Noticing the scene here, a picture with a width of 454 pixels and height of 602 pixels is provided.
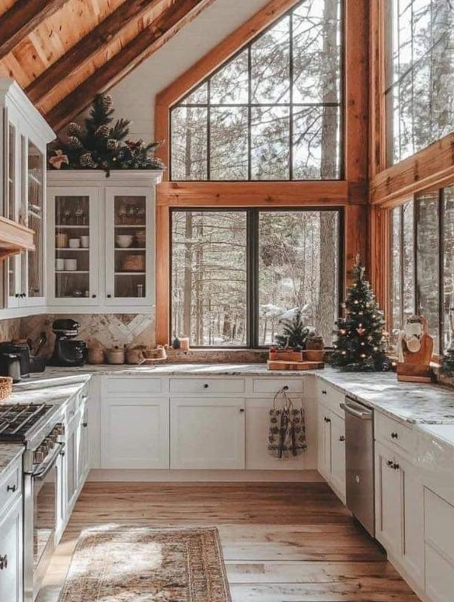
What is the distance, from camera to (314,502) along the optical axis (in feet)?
15.9

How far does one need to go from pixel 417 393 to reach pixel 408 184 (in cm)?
177

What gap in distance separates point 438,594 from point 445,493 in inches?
17.3

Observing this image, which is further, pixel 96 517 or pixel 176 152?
pixel 176 152

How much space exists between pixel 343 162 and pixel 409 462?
356cm

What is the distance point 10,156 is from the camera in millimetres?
4118

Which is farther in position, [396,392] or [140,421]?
[140,421]

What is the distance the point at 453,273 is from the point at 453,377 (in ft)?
3.11

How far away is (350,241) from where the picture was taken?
6036 mm

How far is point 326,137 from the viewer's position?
6147 millimetres

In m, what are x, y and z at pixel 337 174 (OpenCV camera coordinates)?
(0.97, -1.11, 6.14)

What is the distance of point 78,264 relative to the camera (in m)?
5.56

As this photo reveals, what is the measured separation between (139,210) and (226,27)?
1845 mm

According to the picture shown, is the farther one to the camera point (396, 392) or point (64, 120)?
point (64, 120)

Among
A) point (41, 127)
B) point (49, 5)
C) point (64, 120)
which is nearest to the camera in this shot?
point (49, 5)

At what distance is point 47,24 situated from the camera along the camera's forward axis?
14.6 ft

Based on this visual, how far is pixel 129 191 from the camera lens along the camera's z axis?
5.58 m

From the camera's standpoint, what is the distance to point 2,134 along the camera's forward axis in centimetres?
391

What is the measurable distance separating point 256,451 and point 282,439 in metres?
0.25

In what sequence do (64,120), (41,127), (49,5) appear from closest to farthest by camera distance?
(49,5) → (41,127) → (64,120)

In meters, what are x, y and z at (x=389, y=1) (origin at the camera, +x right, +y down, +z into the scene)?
(1.34, -2.45, 5.72)

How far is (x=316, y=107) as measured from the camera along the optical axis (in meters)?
6.15

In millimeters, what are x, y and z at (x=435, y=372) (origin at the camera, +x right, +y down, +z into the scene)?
(1369, 467, 4543)
